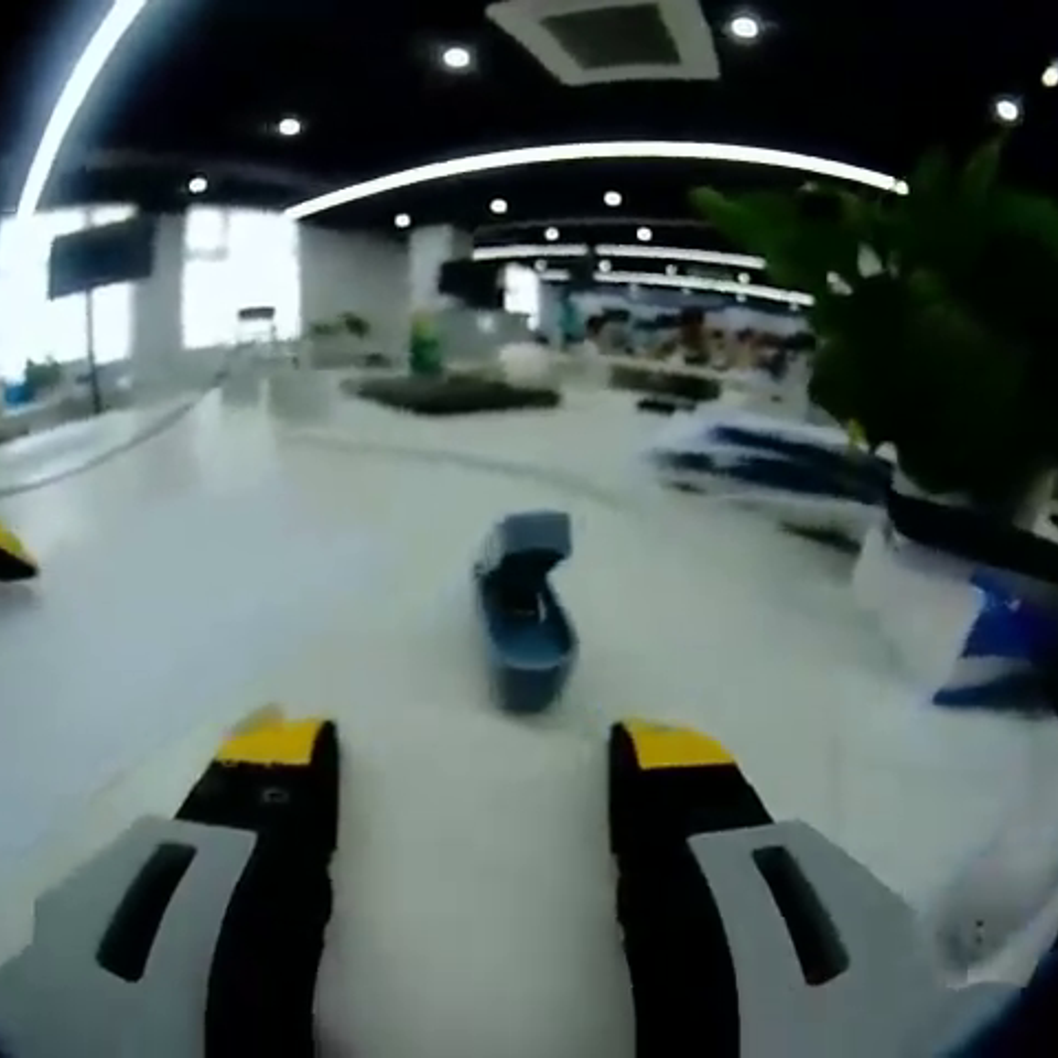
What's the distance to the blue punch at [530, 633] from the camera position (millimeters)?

Approx. 139 millimeters

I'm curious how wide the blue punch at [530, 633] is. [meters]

Approx. 0.026 meters

